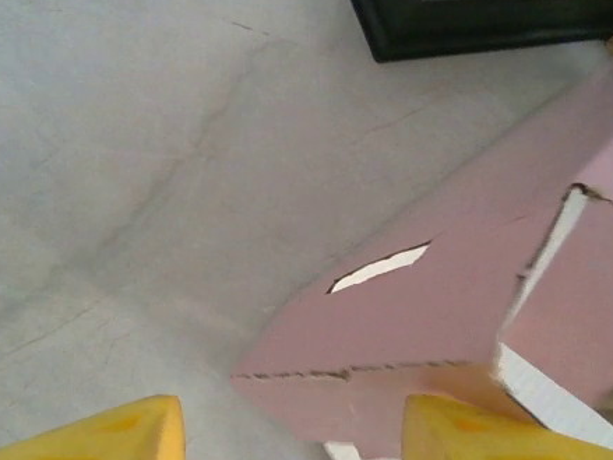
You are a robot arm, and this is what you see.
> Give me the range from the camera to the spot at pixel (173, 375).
roughly 0.187 m
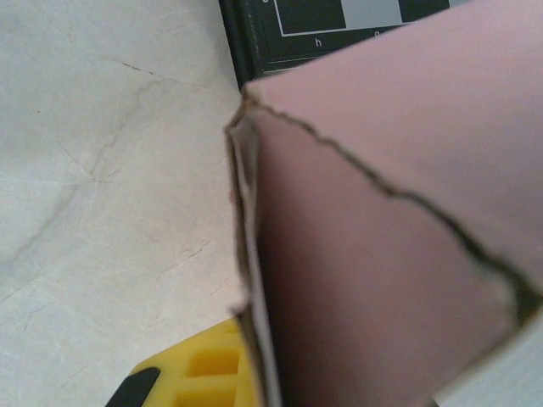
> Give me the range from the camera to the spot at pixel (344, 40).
roughly 0.187 m
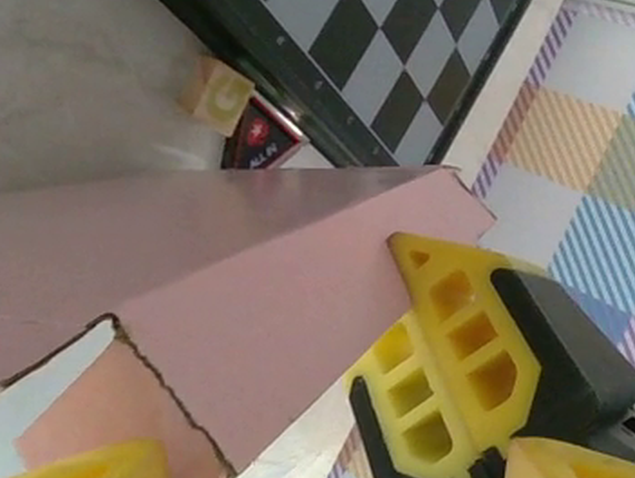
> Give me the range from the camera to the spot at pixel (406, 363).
roughly 0.161 m
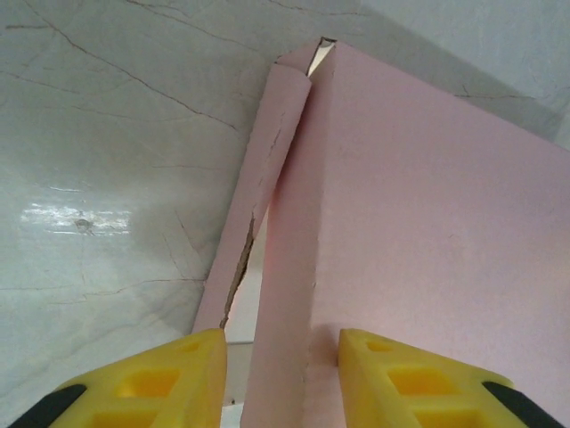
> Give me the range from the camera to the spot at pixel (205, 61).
roughly 0.112 m
